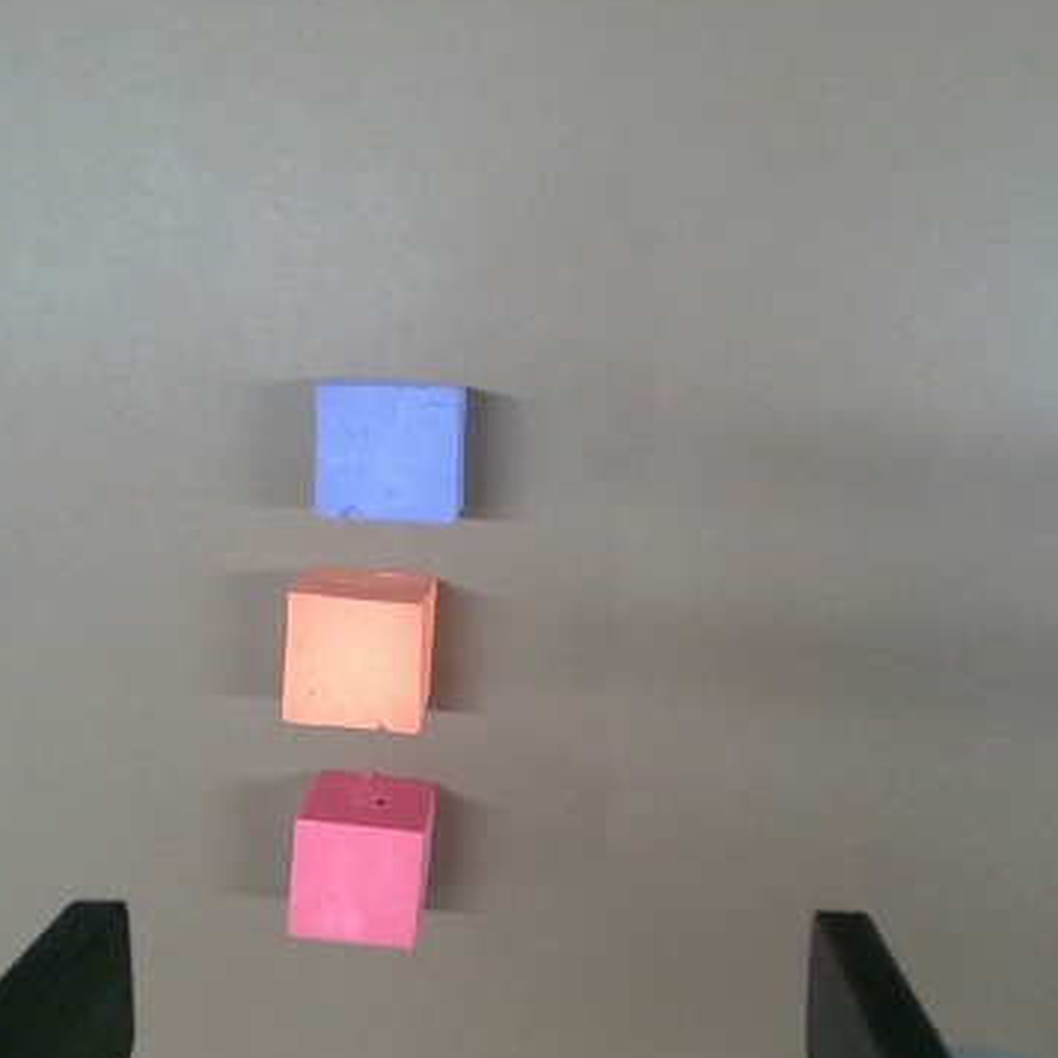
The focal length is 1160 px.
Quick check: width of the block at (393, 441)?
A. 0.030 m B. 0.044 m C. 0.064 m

C

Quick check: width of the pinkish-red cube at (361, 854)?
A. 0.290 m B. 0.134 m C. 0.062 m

C

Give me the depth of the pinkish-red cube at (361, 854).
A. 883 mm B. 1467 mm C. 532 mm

C

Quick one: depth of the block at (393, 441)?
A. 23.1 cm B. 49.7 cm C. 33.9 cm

B

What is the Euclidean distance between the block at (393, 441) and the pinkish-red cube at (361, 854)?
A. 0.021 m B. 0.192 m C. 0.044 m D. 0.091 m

B

